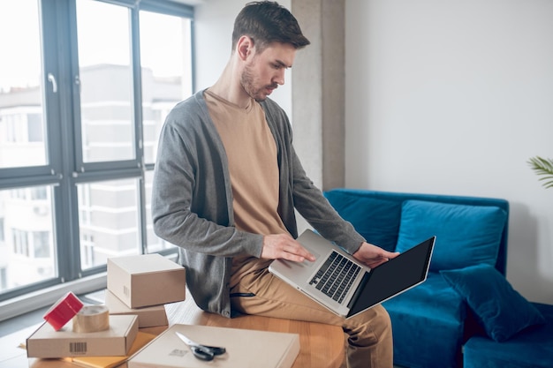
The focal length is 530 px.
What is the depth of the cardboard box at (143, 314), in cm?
150.3
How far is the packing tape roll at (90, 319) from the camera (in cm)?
131.2
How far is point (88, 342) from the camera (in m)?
1.27
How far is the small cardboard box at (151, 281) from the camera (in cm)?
153.0
